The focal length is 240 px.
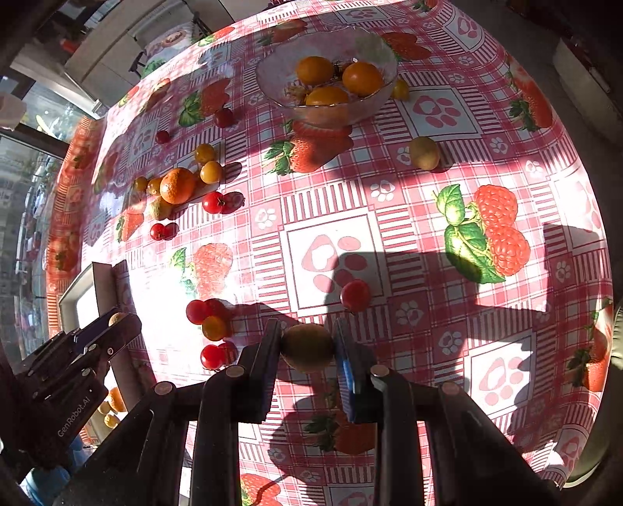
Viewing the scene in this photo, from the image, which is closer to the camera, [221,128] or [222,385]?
[222,385]

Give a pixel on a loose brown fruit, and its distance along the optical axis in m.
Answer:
[424,153], 0.147 m

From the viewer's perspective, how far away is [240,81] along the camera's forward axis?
233 mm

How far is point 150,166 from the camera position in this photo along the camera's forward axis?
259mm

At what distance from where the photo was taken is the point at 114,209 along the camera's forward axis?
278 mm

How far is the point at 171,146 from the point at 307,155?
198mm

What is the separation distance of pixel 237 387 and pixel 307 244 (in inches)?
5.19

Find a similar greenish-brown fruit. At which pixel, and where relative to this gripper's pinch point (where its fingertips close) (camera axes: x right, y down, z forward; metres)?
(307, 348), offset (0.000, 0.001, -0.024)

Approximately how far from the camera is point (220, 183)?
0.22 m

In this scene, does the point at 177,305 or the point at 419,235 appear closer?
the point at 419,235

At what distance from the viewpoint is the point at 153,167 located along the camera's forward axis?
25.6cm

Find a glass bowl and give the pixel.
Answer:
(349, 113)

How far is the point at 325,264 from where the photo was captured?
18.1cm

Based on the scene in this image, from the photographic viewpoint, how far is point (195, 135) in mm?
239

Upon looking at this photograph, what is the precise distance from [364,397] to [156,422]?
0.208 ft

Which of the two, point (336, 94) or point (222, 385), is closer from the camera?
point (222, 385)

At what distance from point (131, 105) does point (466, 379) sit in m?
0.69

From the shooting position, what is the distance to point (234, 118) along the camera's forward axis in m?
0.23

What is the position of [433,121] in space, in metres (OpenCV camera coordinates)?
(0.116, -0.131, 0.166)

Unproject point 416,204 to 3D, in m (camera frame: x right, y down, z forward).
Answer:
(0.085, -0.047, 0.166)
